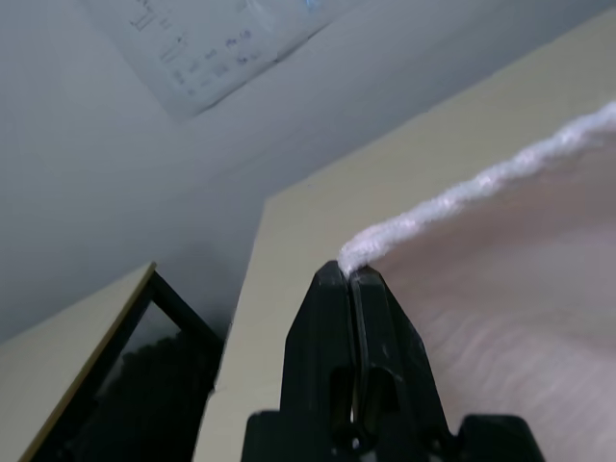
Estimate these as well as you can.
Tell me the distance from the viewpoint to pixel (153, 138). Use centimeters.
143.2 centimeters

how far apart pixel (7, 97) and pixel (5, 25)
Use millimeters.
247 millimeters

